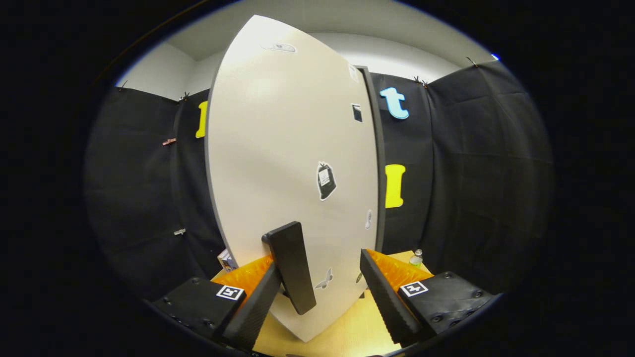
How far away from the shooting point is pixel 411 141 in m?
0.917

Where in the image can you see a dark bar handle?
(292, 265)

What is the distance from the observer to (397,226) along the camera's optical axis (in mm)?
1015

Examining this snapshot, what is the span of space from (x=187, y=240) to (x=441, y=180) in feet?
5.881

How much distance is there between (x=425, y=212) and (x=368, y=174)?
97.8cm

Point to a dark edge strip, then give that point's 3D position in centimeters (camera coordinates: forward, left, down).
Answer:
(380, 158), at (37.7, -14.5, -7.3)

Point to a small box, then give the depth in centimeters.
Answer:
(226, 260), 50.1 centimeters

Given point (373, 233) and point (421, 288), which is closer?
point (421, 288)

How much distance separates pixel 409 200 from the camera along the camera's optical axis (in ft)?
3.228

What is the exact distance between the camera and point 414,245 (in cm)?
105.0

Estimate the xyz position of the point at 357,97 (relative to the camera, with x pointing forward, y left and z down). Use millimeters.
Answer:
(298, -79, -217)

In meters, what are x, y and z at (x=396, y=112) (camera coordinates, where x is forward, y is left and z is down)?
(0.876, -0.487, -0.536)

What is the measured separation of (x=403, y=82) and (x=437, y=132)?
0.501 m

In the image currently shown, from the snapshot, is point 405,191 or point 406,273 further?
point 405,191

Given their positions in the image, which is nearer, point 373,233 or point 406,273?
point 406,273

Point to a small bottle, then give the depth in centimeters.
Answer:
(416, 257), 54.0 centimeters

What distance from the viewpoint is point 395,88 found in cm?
86.0

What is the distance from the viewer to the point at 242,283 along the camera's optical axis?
8.2 centimetres

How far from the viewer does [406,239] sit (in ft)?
3.404

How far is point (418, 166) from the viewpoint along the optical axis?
0.945m

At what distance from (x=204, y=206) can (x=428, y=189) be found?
1503 mm
